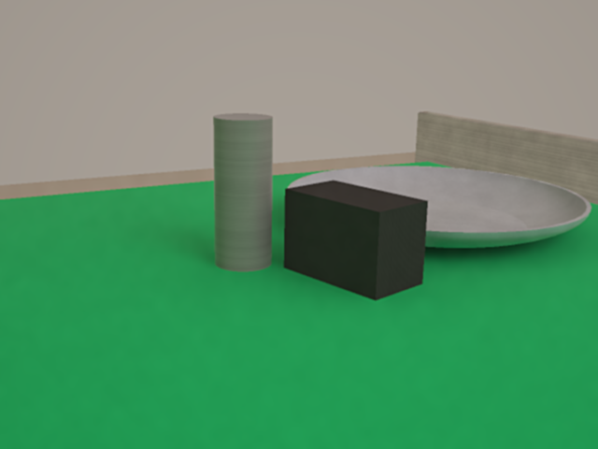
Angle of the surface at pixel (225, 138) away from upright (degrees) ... 0
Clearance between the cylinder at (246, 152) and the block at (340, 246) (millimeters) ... 8
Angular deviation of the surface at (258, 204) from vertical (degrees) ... 0
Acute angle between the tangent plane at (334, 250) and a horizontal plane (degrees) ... 90
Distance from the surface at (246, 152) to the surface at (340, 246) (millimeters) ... 65
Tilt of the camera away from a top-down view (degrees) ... 75
